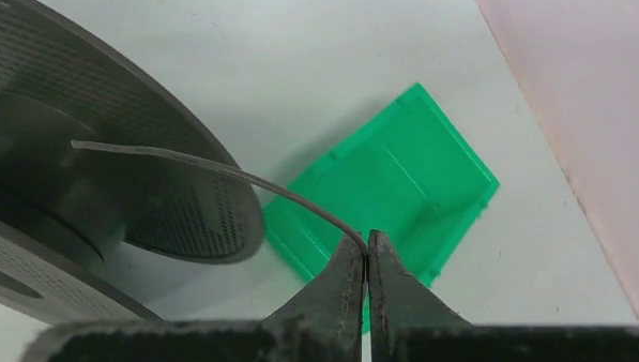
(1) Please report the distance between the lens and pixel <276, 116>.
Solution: about 0.414 metres
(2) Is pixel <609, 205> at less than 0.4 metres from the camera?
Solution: nope
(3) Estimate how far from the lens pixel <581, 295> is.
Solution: about 0.515 metres
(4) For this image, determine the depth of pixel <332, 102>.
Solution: about 0.448 metres
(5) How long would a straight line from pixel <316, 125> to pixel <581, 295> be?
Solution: about 0.376 metres
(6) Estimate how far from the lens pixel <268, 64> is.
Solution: about 0.430 metres
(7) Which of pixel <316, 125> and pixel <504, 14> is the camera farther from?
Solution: pixel <504, 14>
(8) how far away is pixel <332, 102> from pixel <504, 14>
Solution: about 0.346 metres
